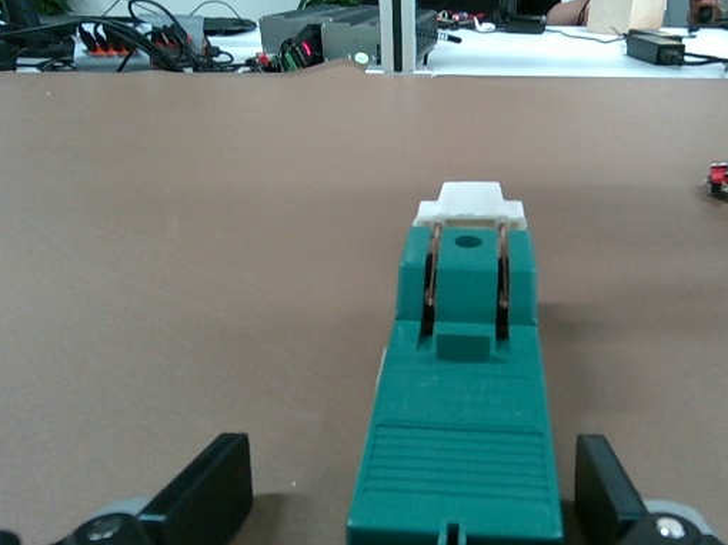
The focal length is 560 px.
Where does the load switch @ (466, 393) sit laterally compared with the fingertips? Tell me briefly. 1.5 cm to the right, more or less.
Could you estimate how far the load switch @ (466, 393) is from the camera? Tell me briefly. Around 14.1 cm.
